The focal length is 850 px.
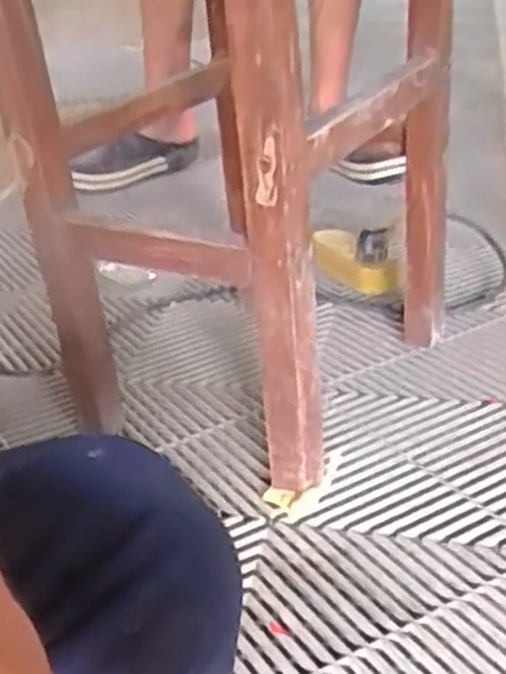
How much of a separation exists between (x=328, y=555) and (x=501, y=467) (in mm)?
169

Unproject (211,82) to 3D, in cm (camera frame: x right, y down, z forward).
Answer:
(-4.0, -23.3, 80.4)

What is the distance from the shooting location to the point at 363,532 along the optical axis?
2.134 feet

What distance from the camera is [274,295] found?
23.58 inches

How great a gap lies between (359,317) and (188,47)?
78.2 centimetres

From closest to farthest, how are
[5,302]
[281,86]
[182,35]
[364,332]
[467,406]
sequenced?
[281,86], [467,406], [364,332], [5,302], [182,35]

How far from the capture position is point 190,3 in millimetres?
1428

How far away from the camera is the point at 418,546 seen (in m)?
0.635

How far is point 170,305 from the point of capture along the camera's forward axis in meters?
1.044

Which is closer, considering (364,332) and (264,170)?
(264,170)

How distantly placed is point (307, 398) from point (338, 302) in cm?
45.0

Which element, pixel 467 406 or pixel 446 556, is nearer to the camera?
pixel 446 556

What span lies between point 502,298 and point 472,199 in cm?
49.6

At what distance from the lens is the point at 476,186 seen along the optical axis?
4.763ft

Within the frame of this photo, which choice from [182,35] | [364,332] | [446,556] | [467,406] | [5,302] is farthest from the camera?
[182,35]

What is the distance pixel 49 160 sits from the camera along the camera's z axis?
2.147ft

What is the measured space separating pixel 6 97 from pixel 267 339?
0.883 ft

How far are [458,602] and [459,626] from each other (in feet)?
0.068

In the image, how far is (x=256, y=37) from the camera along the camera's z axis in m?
0.494

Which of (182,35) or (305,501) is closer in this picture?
(305,501)

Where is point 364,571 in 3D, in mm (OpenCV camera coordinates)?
(80, 170, 611)

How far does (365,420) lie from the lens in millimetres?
795

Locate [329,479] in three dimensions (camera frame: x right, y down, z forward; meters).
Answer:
(0.064, 0.120, 0.716)
